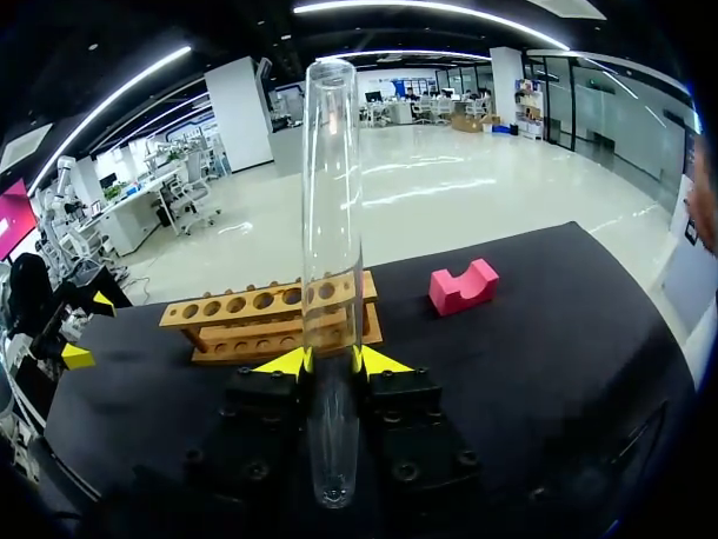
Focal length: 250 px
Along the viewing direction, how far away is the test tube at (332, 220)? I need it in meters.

The test tube at (332, 220) sits about 0.090 m away.

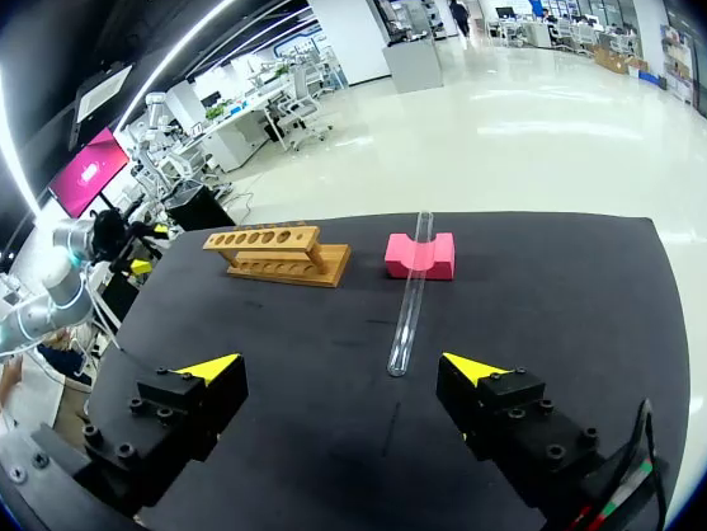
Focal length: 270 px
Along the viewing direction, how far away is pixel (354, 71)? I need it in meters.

Pixel (354, 71) sits about 4.053 m away.

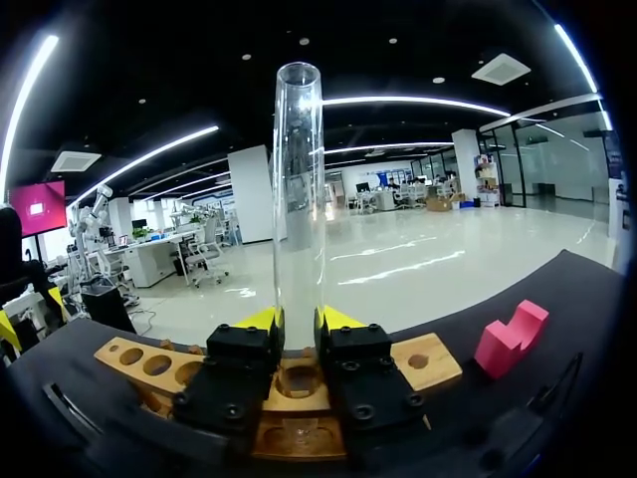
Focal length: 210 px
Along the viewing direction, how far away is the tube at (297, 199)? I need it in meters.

The tube at (297, 199) sits about 0.081 m away.

